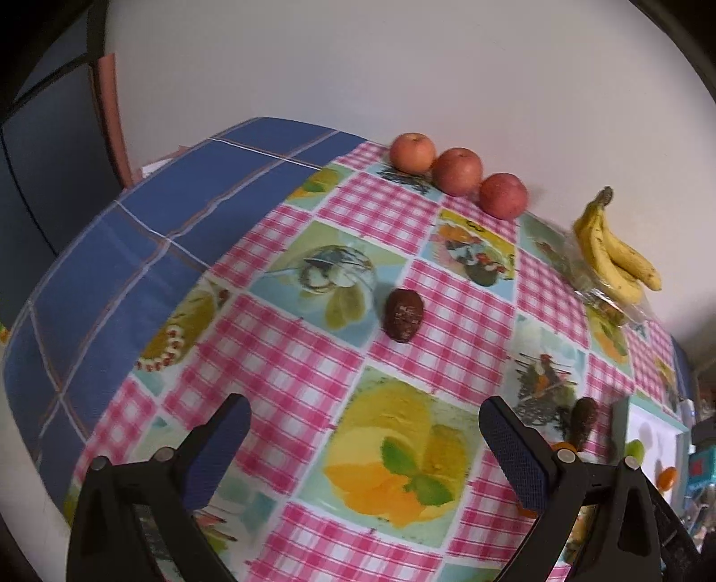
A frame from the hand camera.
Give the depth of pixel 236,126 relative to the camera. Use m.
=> 0.432 m.
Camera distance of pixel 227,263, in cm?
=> 24.4 cm.
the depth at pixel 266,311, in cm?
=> 22.4 cm.
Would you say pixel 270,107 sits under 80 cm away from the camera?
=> Yes.
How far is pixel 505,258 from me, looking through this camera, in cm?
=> 30.5 cm.
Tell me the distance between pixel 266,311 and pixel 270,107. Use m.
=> 0.510 m.
